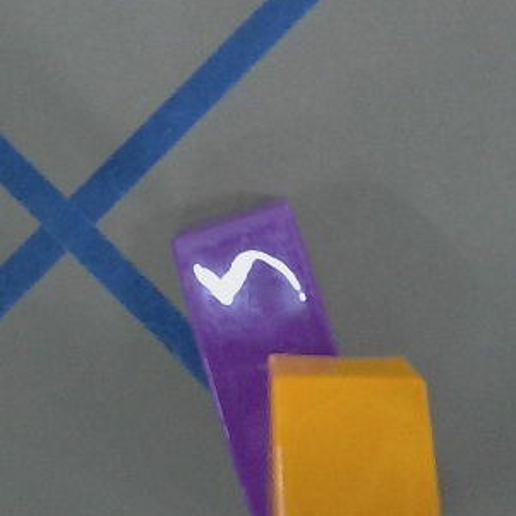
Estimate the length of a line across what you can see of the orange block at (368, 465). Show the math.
Actual span ≈ 2.9 cm
Edges: (274, 468), (435, 464)
Apparent span = sqrt((435 - 274)^2 + (468 - 464)^2) = 161 px
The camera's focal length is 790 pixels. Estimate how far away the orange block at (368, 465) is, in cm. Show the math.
Distance from the camera = focal length * actual span / apparent span = 790 * 2.9 / 161 = 14.2 cm
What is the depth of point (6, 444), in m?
0.217
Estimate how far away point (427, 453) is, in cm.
14.2
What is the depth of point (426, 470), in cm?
14.1
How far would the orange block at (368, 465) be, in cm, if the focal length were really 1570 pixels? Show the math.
Distance from the camera = focal length * actual span / apparent span = 1570 * 2.9 / 161 = 28.3 cm
